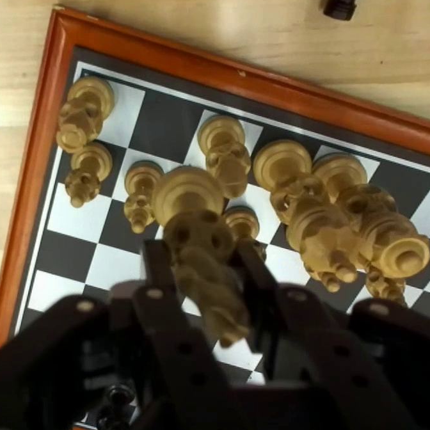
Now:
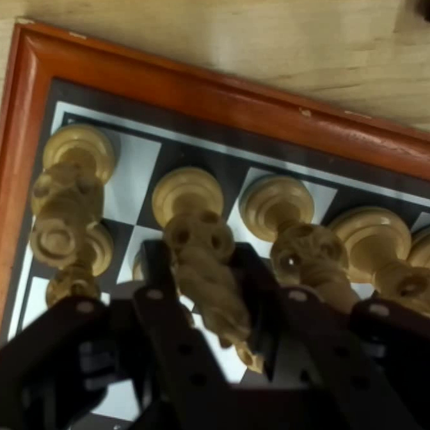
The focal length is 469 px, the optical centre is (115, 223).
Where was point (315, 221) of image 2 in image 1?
[249, 149]
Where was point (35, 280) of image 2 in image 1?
[59, 185]
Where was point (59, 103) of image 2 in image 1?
[79, 63]
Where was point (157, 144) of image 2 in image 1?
[142, 92]
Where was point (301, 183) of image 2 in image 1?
[238, 122]
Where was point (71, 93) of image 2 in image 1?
[86, 56]
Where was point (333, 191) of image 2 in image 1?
[260, 128]
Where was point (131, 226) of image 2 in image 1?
[124, 149]
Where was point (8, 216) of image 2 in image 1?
[43, 139]
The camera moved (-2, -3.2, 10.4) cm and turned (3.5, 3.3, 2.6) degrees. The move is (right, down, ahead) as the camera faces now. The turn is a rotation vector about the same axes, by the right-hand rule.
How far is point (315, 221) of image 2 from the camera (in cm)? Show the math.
Same point in image 1: (249, 149)
Lens distortion: small
Corrected for the turn = (249, 149) rotated by (-3.5, -3.3, -2.6) degrees = (217, 174)
Parallax in x = 217 - 315 = -98 px
Pixels from centre = 217 - 115 = 102 px
Depth = (focal length · move right - pixels from centre · move ahead) / parallax = (469 · (-2) - 102 · 10.4) / (-98) = (-938 - 1060.8) / (-98) = -1998.8 / (-98) = 20.4 cm
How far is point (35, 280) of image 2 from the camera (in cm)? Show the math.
Same point in image 1: (59, 185)
Lens distortion: small
Corrected for the turn = (59, 185) rotated by (-3.5, -3.3, -2.6) degrees = (31, 217)
Parallax in y = 217 - 280 = -63 px
Pixels from centre = 217 - 223 = -6 px
Depth = (focal length · move down - pixels from centre · move ahead) / parallax = (469 · (-3.2) - (-6) · 10.4) / (-63) = (-1500.8 - (-62.4)) / (-63) = -1438.4 / (-63) = 22.8 cm
